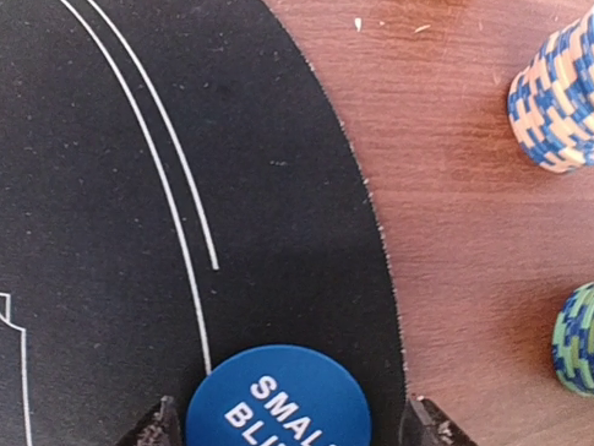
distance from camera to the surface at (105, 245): 10.5 cm
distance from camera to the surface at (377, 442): 10.4 cm
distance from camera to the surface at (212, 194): 11.1 cm
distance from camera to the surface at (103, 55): 11.4 cm
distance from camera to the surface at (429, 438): 8.1 cm
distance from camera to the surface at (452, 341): 11.3 cm
